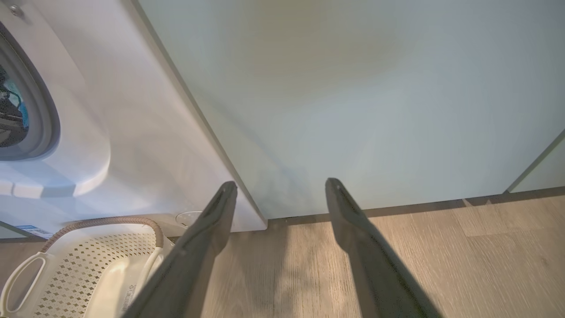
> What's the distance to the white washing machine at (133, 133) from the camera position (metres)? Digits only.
0.234
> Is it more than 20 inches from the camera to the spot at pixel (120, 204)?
No
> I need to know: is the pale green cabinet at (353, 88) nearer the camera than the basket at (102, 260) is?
Yes
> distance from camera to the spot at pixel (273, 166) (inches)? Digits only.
11.1
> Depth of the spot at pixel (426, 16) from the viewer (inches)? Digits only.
5.9
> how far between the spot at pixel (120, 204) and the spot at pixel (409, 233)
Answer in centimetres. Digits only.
53.8
